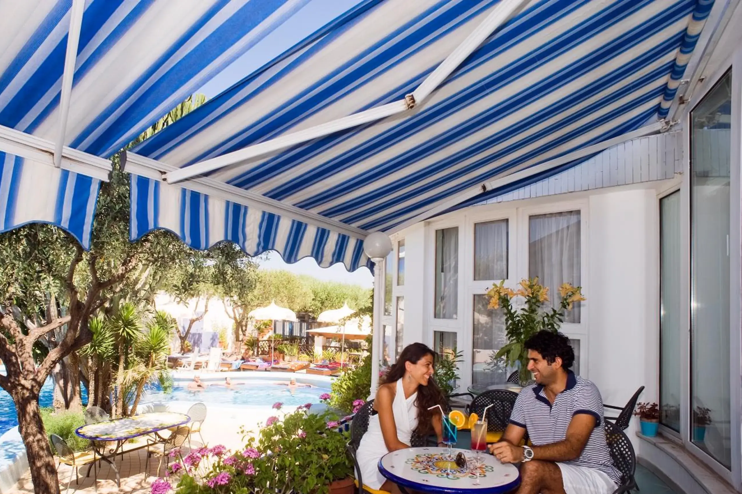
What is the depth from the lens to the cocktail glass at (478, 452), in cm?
275.8
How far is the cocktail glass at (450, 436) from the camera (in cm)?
313.8
